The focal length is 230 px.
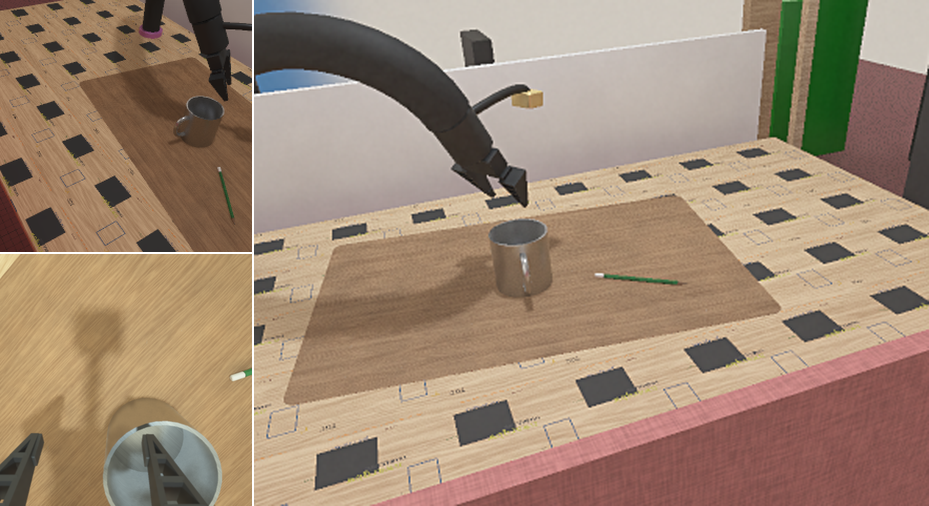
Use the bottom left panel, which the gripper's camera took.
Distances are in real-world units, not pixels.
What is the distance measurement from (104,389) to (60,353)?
0.064 m

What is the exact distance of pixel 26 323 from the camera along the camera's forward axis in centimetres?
24.5

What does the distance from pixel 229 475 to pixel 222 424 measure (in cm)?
6.3

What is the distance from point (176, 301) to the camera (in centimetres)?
25.1

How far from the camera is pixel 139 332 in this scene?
0.252 meters

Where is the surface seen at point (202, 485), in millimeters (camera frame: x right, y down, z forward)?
(65, 90, 198)

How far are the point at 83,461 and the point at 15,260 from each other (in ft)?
0.782

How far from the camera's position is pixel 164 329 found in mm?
253

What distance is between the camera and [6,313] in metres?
0.243

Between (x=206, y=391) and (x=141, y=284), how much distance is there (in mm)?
139

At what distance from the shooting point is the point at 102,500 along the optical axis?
273 millimetres

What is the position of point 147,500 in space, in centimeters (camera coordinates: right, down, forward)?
(2.0, 11.3, 21.4)

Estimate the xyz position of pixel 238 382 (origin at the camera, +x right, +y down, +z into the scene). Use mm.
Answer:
(126, 3, 264)

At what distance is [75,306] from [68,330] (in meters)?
0.027

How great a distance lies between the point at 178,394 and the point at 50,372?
0.149 m

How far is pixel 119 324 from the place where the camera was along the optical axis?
0.821ft

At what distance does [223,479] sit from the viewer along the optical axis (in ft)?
0.907

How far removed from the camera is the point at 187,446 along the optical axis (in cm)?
25.0
